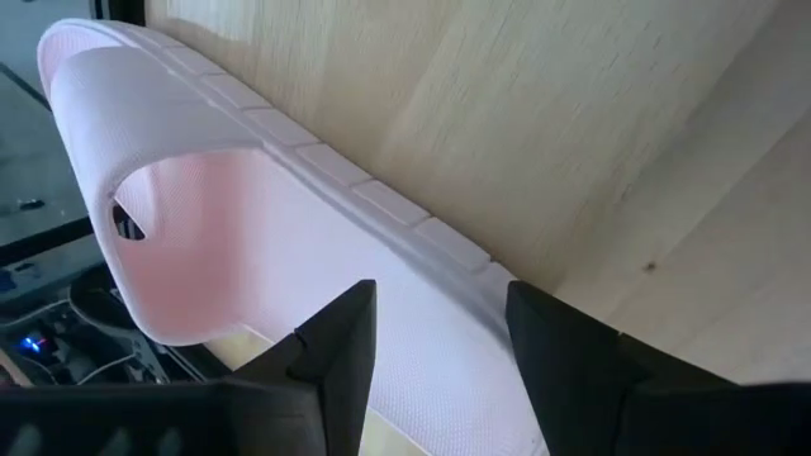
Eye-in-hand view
| TCP to the shelved pink slide seen at <255, 241> along tool axis | 117 mm |
| lateral correction for the shelved pink slide seen at <255, 241> | left |
